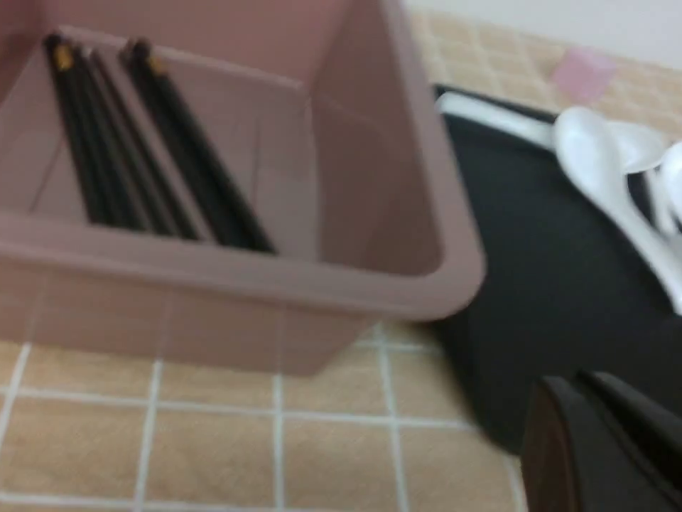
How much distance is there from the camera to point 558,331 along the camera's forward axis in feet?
1.073

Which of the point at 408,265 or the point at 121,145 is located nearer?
the point at 408,265

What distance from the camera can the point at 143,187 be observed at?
307 mm

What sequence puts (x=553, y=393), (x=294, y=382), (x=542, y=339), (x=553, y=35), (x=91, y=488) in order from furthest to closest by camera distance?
(x=553, y=35)
(x=542, y=339)
(x=294, y=382)
(x=91, y=488)
(x=553, y=393)

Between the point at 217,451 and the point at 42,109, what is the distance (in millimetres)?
211

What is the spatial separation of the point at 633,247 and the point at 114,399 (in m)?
0.323

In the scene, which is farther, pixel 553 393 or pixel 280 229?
pixel 280 229

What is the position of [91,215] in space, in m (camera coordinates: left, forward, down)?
(0.111, 0.283, -0.018)

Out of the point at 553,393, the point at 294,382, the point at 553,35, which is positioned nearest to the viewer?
the point at 553,393

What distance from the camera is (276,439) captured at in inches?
9.16

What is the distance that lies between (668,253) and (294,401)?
10.62 inches

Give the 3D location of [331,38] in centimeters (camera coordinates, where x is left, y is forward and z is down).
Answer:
(0.6, 40.8, -13.8)

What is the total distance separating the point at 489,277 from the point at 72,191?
0.211m

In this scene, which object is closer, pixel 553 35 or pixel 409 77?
pixel 409 77

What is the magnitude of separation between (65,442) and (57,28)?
0.274 m

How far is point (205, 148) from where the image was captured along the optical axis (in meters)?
0.337

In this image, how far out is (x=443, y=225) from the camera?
0.718 feet

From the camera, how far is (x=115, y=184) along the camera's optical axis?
0.300 m

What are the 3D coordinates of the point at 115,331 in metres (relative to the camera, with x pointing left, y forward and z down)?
(0.077, 0.218, 0.026)

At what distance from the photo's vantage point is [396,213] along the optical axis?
0.258 meters

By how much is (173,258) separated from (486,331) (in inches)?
7.24

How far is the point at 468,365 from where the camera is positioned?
0.935ft

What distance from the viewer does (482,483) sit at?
248 mm
